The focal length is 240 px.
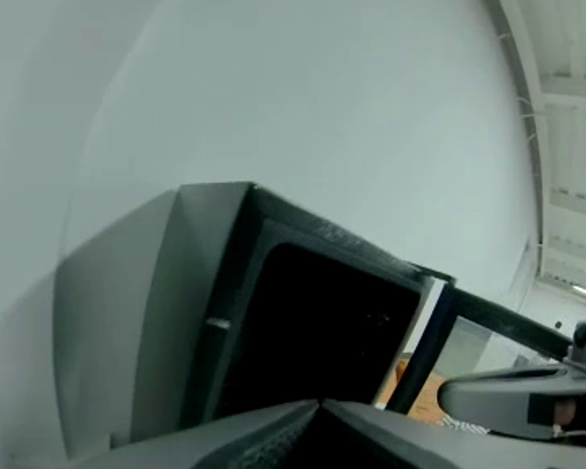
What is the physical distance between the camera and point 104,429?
421mm

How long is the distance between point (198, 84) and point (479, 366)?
731 millimetres

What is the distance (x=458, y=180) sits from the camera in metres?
1.067

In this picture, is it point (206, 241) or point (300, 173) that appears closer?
point (206, 241)

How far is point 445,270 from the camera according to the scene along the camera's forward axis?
1191 mm

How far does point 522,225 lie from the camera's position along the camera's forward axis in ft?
6.660

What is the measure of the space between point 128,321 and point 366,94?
2.746 ft

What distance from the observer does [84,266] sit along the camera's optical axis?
1.295 ft

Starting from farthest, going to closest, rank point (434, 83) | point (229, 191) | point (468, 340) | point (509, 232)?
point (509, 232)
point (434, 83)
point (468, 340)
point (229, 191)

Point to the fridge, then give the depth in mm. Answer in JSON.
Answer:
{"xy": [311, 325], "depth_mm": 488}

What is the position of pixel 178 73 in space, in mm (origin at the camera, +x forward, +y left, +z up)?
(424, 217, 313)

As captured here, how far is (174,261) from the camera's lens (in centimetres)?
32.5

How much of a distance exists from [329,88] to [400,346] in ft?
2.070

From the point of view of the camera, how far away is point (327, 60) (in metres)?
0.583

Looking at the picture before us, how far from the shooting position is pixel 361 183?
0.731 metres

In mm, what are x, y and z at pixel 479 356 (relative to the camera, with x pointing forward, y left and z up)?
(313, -317, -196)

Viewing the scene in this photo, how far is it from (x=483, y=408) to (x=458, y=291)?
288 millimetres

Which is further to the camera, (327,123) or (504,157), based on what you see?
(504,157)
